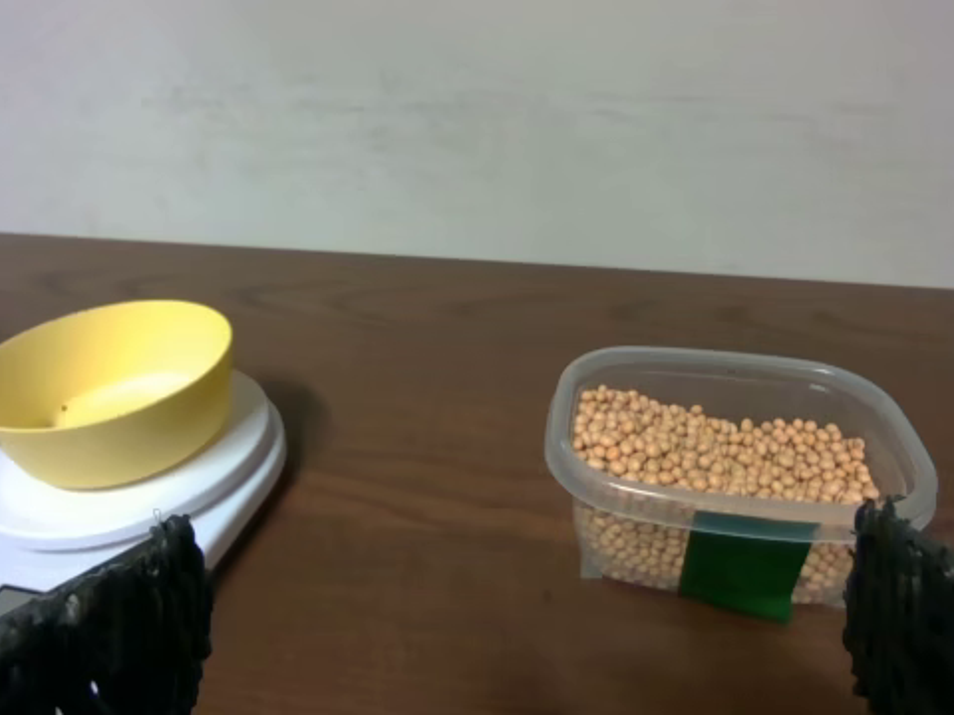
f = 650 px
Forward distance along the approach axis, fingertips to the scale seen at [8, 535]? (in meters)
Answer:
0.150
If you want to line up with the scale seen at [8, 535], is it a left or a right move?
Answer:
left
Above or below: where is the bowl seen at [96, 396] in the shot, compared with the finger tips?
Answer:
above
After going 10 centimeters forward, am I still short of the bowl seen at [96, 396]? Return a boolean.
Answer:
true
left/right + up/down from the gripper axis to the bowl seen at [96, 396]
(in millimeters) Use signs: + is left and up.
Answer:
(229, -93)
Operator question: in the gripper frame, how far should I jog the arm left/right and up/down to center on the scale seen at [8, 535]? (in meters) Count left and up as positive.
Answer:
(0.225, -0.119)
